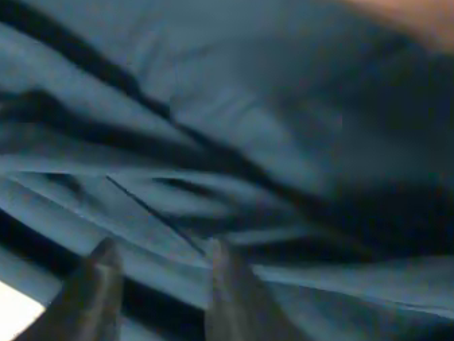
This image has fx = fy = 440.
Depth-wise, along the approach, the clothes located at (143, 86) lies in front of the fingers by 9.7 centimetres.
